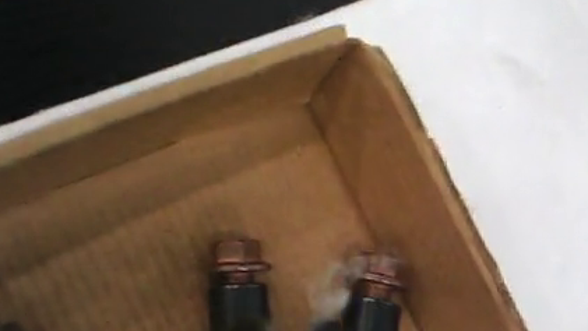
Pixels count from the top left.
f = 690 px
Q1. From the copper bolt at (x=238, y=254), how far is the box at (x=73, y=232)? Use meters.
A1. ~0.049 metres

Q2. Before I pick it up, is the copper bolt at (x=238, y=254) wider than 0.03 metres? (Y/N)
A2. N

